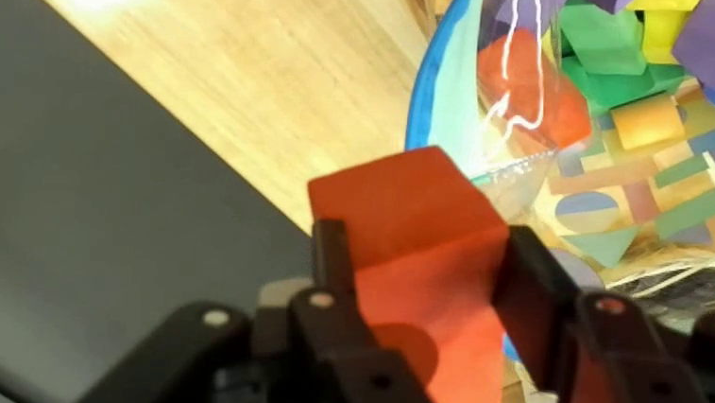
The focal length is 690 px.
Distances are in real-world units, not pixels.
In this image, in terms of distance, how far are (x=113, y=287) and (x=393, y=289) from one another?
6.944 ft

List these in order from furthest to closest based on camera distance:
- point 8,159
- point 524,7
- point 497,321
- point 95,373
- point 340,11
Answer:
point 95,373
point 8,159
point 340,11
point 524,7
point 497,321

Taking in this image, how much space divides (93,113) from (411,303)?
1723 millimetres

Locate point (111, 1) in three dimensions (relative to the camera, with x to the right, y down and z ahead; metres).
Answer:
(-0.178, -0.145, 0.488)

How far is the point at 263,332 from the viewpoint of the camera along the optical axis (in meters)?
0.122

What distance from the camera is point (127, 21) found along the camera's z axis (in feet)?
1.634

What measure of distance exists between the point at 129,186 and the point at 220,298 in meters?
0.487

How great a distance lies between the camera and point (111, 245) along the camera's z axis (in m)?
1.999

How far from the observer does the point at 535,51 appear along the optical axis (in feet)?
1.348

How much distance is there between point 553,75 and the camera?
1.413 feet

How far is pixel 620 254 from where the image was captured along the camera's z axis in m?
0.391

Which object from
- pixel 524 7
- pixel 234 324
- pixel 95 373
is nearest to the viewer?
pixel 234 324

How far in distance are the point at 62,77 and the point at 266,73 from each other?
1319mm

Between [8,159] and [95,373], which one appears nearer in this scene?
[8,159]

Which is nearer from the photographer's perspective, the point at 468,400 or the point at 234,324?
the point at 234,324

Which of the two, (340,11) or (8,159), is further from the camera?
(8,159)

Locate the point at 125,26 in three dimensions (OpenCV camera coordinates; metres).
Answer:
(-0.172, -0.130, 0.501)

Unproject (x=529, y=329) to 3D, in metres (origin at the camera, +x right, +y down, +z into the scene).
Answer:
(0.036, 0.027, 0.150)

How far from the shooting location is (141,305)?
216.3 centimetres

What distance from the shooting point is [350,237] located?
0.161 metres

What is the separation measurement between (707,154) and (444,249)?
0.313 meters

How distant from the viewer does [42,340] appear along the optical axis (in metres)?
2.267

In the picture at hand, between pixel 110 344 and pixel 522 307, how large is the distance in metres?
2.344
